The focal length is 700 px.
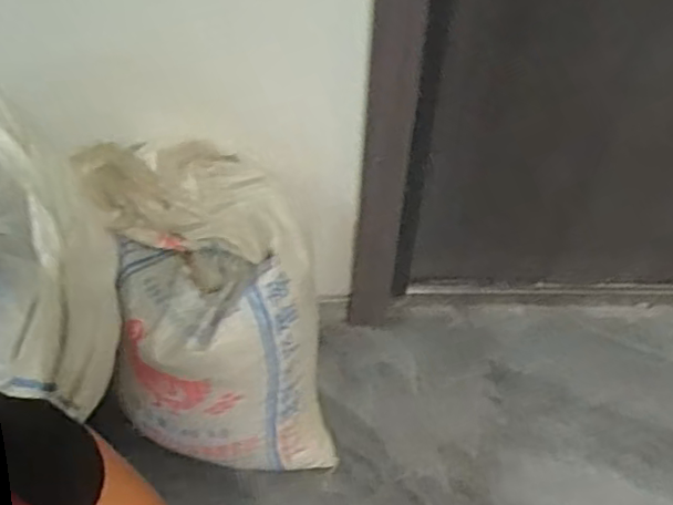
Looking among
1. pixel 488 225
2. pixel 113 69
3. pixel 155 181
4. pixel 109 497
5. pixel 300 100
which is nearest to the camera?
pixel 109 497

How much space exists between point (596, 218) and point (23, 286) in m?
1.263

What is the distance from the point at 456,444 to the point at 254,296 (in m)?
0.618

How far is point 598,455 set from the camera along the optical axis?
4.835ft

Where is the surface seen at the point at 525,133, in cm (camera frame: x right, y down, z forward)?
(39.1, -24.7, 145.7)

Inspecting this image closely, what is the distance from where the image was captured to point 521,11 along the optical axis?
1169mm

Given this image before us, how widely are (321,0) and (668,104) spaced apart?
778 mm

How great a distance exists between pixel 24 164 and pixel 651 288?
1471 millimetres

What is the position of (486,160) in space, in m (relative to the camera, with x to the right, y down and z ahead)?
(0.326, -0.201, 1.527)

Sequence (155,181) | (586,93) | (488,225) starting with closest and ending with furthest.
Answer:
(155,181) < (586,93) < (488,225)

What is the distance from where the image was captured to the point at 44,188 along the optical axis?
0.823 m

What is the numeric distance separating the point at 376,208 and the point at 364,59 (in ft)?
1.275

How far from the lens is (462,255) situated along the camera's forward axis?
66.10 inches

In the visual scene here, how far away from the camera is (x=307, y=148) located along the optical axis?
1325 mm

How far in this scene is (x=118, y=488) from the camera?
397 mm

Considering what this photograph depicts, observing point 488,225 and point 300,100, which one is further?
point 488,225

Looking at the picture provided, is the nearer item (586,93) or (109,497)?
(109,497)

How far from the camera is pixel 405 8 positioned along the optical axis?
114.2 cm

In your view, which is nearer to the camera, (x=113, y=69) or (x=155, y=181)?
(x=113, y=69)

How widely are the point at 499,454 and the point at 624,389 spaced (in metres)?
0.341

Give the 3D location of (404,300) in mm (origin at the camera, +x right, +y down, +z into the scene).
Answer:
(164, 116, 1695)

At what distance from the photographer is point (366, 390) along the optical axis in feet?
5.092

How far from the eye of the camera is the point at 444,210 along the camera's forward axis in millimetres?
1632
